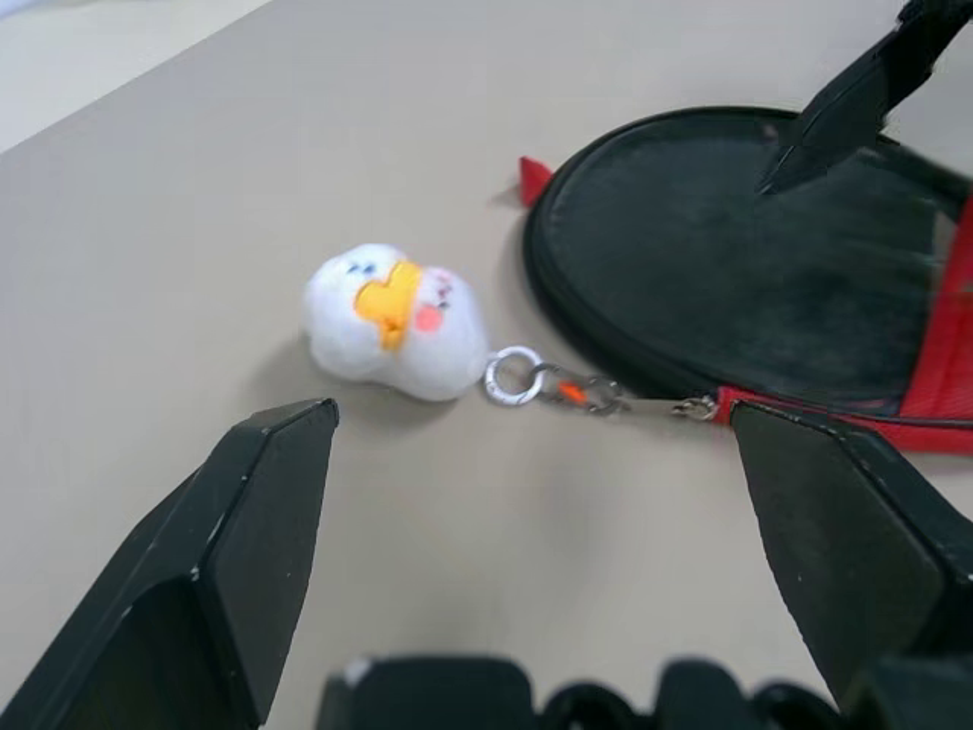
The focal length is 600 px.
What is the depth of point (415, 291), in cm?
19.2
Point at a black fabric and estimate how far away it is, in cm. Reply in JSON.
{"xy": [792, 295], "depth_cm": 22.4}
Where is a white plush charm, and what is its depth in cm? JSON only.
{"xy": [397, 323], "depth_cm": 18.9}
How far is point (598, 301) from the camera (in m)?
0.223
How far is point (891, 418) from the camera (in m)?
0.186
